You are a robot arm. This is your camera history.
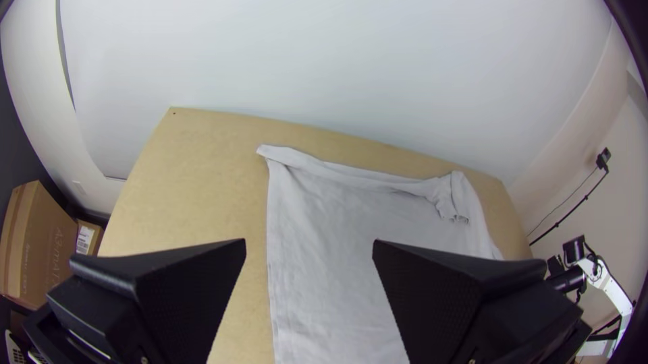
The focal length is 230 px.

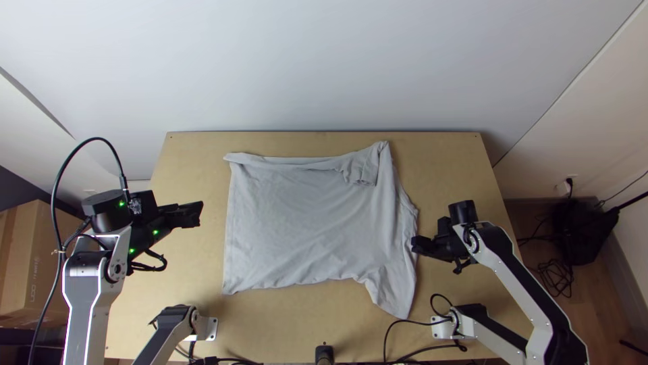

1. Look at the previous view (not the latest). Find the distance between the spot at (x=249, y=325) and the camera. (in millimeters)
272
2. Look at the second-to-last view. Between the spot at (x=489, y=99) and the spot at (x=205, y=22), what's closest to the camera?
spot at (x=205, y=22)
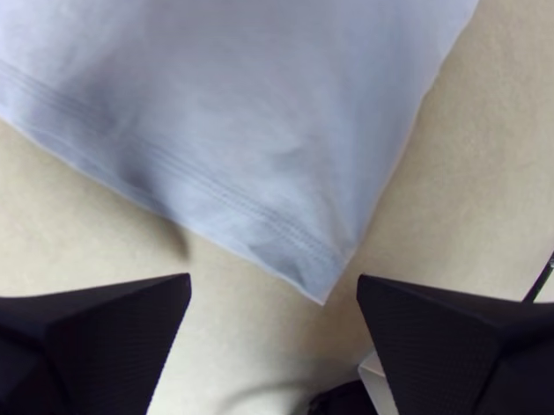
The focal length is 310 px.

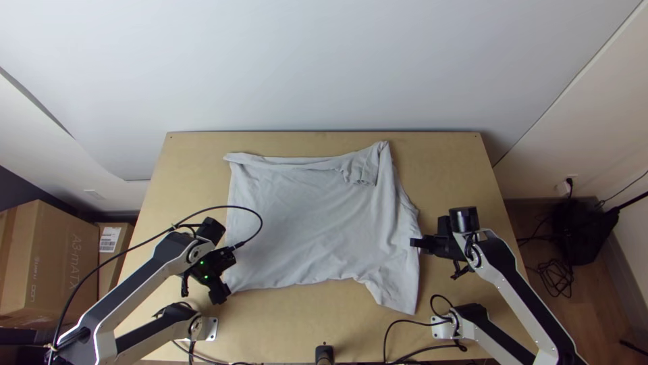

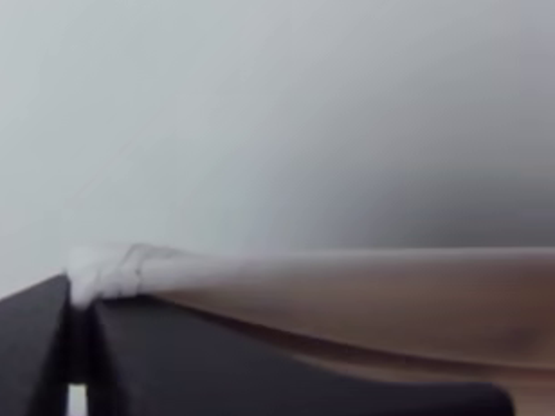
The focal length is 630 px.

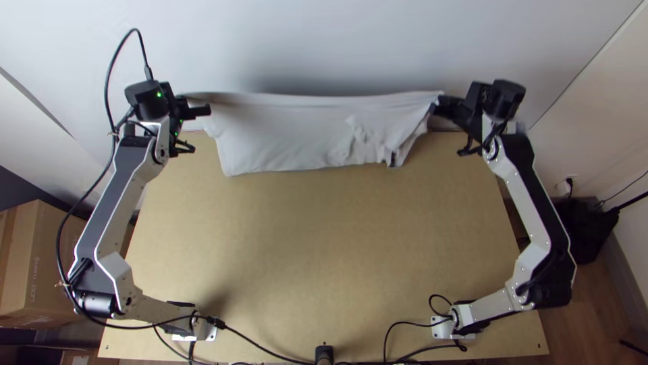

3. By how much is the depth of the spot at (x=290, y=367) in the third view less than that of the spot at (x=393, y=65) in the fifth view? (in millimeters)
152
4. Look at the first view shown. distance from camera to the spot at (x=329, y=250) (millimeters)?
377
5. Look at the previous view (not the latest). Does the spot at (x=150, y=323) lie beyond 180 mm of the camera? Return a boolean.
False
